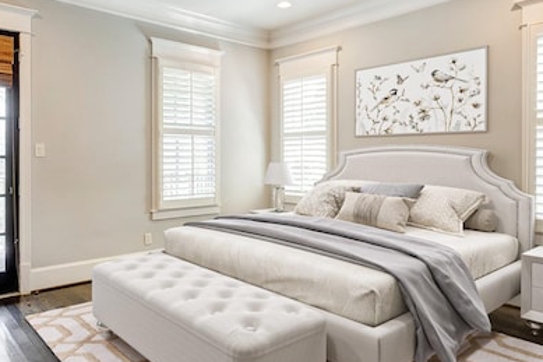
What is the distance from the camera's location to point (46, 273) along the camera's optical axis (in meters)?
3.82

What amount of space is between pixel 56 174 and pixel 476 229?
3.72 meters

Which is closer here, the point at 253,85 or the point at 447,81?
the point at 447,81

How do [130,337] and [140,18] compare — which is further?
[140,18]

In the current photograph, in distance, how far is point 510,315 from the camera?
3.68m

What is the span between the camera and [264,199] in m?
5.90

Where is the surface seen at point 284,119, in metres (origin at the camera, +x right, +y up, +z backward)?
(0.15, 0.82, -5.64)

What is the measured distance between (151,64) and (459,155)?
319 centimetres

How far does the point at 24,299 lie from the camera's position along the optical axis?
3575 mm

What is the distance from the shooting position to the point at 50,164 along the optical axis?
3.81 m

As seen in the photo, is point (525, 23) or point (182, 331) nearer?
point (182, 331)

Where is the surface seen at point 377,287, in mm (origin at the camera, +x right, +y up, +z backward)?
(502, -508, -2162)

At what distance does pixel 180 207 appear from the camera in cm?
483

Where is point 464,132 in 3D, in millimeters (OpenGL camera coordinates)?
(1734, 456, -4081)

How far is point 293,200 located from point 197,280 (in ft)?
10.2

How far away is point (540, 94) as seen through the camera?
361 centimetres

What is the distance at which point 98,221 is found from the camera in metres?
4.18

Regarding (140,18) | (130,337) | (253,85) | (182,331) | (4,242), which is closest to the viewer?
(182,331)

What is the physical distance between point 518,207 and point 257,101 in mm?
3205

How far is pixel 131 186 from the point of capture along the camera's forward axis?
4.43m

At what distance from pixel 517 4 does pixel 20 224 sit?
15.3 ft

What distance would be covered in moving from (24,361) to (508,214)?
3703mm

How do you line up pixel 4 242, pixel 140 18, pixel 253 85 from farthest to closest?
pixel 253 85 > pixel 140 18 > pixel 4 242
